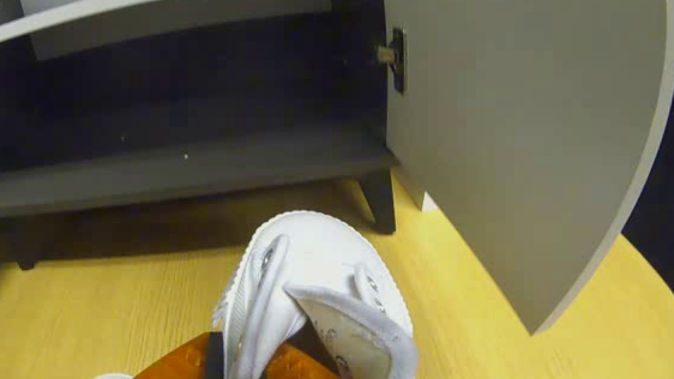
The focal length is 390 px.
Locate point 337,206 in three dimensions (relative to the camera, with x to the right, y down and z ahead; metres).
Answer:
(0.002, 0.027, 0.523)

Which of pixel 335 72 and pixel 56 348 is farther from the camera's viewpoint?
pixel 335 72

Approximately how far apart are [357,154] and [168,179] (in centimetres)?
19.2

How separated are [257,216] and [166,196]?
0.17 m

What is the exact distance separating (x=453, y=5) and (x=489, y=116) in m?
0.08

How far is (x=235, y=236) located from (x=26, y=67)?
1.486 feet

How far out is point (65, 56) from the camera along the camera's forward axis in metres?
0.48

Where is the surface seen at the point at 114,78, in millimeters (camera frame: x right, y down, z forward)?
(-359, -210, 530)

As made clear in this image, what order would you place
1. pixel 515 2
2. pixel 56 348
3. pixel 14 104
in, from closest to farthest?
pixel 515 2 → pixel 56 348 → pixel 14 104

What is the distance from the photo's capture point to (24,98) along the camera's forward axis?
1.374ft

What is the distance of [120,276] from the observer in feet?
1.28

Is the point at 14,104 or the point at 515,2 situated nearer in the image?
the point at 515,2

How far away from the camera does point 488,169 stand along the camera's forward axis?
235 millimetres

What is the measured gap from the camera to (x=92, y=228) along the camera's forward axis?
461 mm

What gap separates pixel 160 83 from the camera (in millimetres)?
558

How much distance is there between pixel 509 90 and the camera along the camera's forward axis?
0.20m

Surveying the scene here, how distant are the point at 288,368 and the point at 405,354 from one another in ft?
0.13

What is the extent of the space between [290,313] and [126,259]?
1.252 feet

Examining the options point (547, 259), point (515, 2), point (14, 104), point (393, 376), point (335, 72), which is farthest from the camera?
point (335, 72)

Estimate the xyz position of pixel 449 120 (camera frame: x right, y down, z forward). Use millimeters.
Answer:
(84, -54, 270)

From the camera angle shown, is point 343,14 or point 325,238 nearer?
point 325,238

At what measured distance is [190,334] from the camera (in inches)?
13.23

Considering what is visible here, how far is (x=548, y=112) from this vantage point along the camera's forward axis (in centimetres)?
17.1
